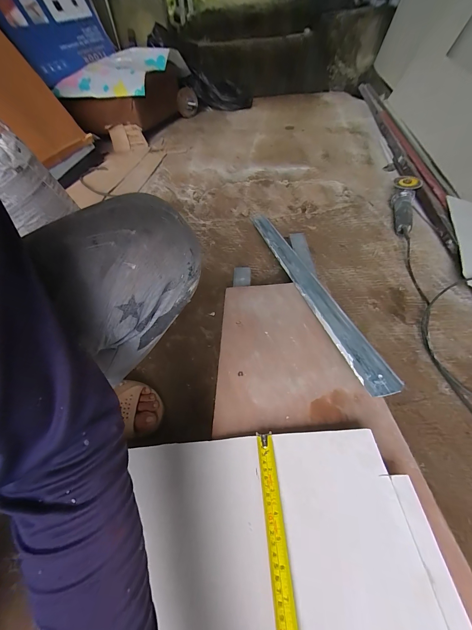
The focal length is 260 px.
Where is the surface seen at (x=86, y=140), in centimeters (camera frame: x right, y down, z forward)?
(-79.8, -93.1, 139.5)

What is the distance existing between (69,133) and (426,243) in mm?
1749

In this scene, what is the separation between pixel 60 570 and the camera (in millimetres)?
181

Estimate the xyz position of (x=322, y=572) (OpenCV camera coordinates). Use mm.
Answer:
(103, 308, 314)

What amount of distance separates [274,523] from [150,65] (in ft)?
7.592

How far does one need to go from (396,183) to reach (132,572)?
1.313m

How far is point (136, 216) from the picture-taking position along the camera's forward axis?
0.247m

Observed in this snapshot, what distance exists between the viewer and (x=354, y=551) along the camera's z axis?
31.7 cm

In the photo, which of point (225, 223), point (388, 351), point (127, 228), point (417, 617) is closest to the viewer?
point (127, 228)

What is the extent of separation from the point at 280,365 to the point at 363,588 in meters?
0.311

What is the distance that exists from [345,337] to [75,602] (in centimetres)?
50.2

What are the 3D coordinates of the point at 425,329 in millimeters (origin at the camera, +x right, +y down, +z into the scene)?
(470, 37, 651)

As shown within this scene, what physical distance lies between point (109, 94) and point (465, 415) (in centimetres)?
212.7

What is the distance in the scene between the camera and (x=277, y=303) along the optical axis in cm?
64.0

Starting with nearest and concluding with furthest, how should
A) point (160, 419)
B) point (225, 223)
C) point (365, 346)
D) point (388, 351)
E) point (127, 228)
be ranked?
point (127, 228)
point (365, 346)
point (160, 419)
point (388, 351)
point (225, 223)

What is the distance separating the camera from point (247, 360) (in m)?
0.532

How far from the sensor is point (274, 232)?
94.1 cm

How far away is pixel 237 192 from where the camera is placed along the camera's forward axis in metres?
1.161

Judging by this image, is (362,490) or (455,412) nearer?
(362,490)

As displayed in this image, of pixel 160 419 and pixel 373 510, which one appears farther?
pixel 160 419

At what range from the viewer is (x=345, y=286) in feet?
2.579

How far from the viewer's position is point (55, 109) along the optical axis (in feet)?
4.423

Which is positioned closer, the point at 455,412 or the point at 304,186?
the point at 455,412
